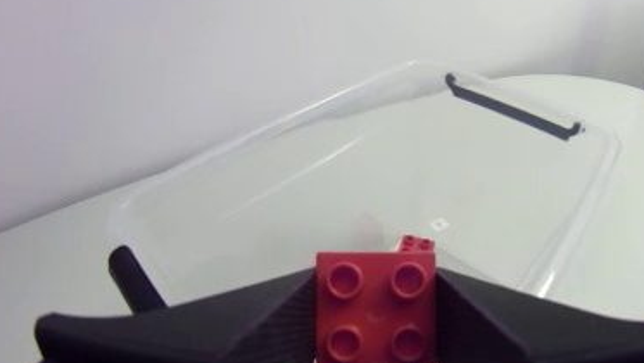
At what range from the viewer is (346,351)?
0.095 metres

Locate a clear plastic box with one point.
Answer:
(511, 203)

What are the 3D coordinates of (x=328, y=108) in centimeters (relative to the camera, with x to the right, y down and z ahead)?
(0.4, -5.0, 26.6)

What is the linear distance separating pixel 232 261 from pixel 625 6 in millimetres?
1218

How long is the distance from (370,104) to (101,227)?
0.374 meters

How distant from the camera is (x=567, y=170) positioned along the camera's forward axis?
252 mm

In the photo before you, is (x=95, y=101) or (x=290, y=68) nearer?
(x=95, y=101)

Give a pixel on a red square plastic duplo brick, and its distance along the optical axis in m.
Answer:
(377,308), 0.096 m

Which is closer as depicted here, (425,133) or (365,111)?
(365,111)

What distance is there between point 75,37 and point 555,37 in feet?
3.028

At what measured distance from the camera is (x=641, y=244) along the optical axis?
339 millimetres

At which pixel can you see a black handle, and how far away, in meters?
(511, 109), 0.277 meters

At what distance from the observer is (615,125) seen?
1.808ft

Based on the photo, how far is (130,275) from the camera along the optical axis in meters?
0.146

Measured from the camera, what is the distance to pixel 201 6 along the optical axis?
43.9 centimetres

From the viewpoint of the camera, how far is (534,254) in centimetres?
35.8

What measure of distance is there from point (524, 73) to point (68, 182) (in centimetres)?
89.5

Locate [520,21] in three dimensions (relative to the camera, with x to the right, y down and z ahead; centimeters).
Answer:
(39.6, -32.8, 67.4)

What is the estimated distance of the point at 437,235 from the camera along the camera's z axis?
0.395 m

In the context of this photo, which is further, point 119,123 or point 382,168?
point 119,123
